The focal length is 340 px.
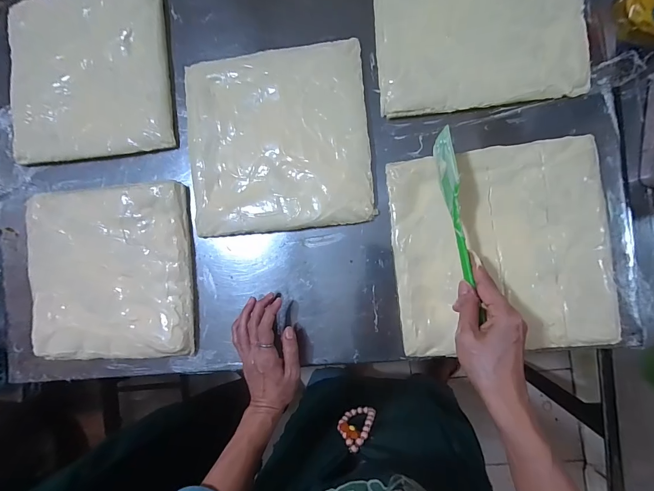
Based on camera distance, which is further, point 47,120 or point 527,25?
point 47,120

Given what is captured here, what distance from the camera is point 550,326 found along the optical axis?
40.7 centimetres

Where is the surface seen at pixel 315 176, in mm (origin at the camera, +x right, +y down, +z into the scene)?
(-15, -93, 453)

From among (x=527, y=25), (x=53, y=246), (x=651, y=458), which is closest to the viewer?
(x=527, y=25)

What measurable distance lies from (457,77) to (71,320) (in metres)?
0.623

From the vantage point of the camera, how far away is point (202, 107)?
477mm

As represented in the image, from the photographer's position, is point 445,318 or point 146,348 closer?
point 445,318

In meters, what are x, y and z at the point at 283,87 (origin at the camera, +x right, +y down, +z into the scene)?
(-0.059, -0.215, 0.460)

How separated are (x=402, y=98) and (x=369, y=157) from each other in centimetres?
8.9

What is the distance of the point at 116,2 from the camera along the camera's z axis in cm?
48.6

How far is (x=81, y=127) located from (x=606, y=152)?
72.1cm

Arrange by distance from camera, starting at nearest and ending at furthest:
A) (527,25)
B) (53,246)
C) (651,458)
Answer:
(527,25)
(53,246)
(651,458)

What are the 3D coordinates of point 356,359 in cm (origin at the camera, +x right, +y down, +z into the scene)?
(4.0, 15.4, 45.6)

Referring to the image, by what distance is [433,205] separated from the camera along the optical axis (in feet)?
1.416

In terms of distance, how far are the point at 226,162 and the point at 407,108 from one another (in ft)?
0.842

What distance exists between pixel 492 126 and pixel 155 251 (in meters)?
0.492

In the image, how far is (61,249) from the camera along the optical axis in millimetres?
482

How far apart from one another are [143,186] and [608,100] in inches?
24.74

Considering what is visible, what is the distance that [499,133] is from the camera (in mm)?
437

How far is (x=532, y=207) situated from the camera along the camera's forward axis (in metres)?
0.415

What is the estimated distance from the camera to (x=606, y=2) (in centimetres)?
46.7

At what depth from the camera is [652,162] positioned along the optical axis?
1.514 feet
